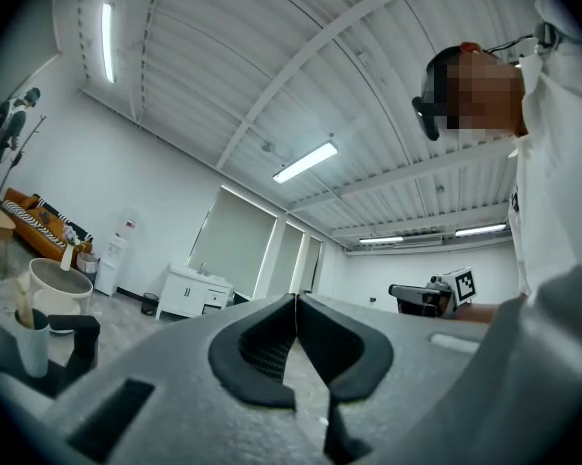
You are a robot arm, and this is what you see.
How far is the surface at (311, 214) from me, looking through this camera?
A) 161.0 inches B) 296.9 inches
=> A
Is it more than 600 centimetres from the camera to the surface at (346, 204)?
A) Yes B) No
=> B
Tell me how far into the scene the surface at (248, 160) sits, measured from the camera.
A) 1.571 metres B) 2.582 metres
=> B
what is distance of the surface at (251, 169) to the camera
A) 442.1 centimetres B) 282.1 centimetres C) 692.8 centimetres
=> B
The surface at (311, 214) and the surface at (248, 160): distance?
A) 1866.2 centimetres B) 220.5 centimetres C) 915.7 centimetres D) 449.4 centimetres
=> B
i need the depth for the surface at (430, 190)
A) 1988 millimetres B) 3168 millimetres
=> A
